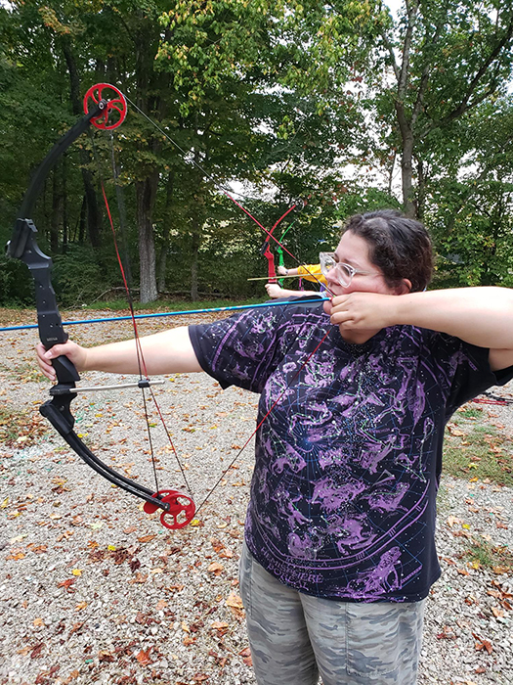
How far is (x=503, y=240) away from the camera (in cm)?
1023

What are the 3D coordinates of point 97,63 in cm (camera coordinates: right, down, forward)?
(-441, -773, 1234)

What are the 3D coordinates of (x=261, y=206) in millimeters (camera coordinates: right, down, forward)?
(128, -3545, 11672)

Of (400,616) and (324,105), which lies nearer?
(400,616)

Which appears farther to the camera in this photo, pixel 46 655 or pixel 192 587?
pixel 192 587

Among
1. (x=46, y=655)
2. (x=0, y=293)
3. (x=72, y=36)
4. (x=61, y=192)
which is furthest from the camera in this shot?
(x=61, y=192)

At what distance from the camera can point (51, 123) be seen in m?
11.3

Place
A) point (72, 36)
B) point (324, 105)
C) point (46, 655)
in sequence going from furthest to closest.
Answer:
point (72, 36)
point (324, 105)
point (46, 655)

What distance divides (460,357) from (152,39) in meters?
12.3

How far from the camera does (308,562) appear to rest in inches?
38.6

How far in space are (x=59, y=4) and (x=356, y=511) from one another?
12455 mm

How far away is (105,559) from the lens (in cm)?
274

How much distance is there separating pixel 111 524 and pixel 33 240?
242 cm

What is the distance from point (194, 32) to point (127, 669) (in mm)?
9532

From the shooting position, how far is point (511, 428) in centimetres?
477

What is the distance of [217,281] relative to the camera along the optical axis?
13.3m

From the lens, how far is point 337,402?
949mm

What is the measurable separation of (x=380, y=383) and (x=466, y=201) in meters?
11.0

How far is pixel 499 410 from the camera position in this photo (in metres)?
5.33

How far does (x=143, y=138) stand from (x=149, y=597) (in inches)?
369

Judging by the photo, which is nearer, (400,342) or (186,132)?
(400,342)

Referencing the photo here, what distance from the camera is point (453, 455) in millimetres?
4039

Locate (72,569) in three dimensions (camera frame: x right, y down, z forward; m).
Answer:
(-1.10, 1.35, 2.66)
